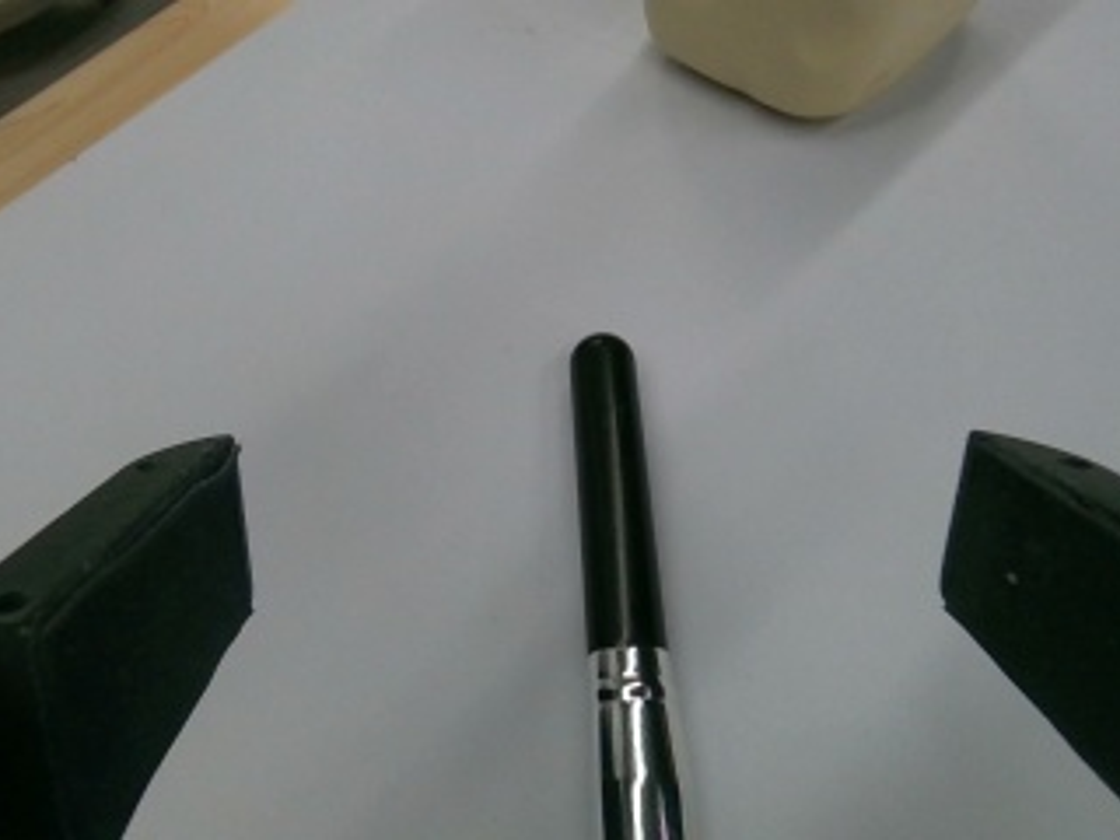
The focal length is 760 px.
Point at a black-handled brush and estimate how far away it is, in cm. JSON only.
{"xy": [617, 526], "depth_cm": 16.5}
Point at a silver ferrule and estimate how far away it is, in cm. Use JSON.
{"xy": [635, 691], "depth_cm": 14.8}
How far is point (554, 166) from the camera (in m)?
0.239
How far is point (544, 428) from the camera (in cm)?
19.7
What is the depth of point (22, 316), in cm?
25.6
